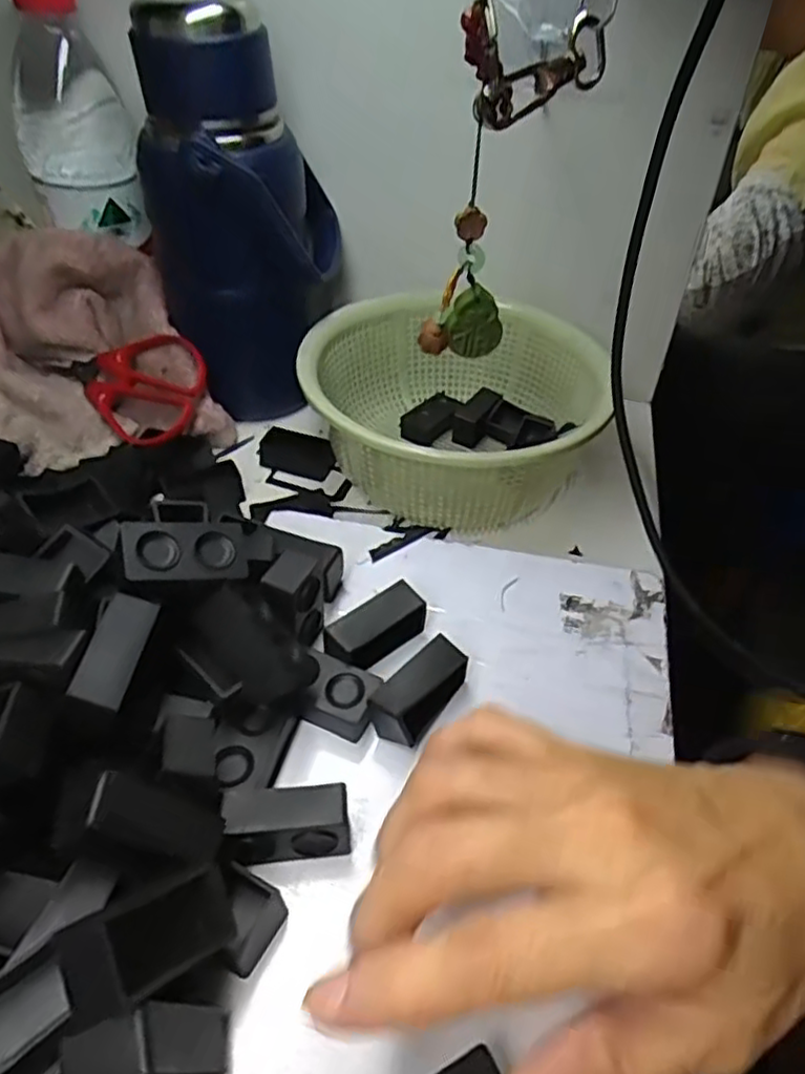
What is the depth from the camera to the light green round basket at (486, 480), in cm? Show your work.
Edge pixels: (304, 399), (611, 399)
Actual size across the view ≈ 18.2 cm
Apparent size = 611 - 304 = 307 px
Focal length ≈ 720 px
Distance = focal length · actual size / apparent size = 720 · 18.2 / 307 = 42.7 cm
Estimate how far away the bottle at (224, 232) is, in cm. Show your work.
Edge pixels: (181, 0), (288, 415)
Actual size across the view ≈ 25.2 cm
Apparent size = √((288 - 181)² + (415 - 0)²) = 429 px
Distance = focal length · actual size / apparent size = 720 · 25.2 / 429 = 42.3 cm
